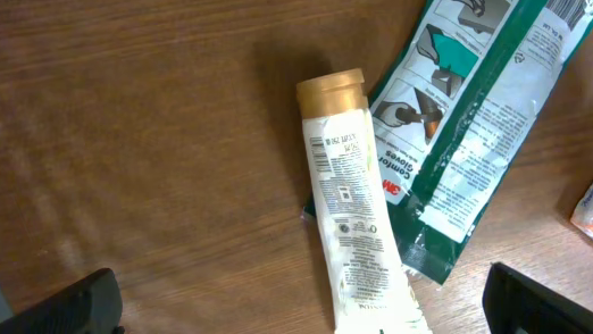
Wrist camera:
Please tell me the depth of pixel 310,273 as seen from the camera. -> 30.3cm.
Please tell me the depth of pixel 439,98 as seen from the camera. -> 28.5cm.
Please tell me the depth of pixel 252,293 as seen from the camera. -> 29.9cm.
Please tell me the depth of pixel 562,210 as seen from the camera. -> 33.0cm.
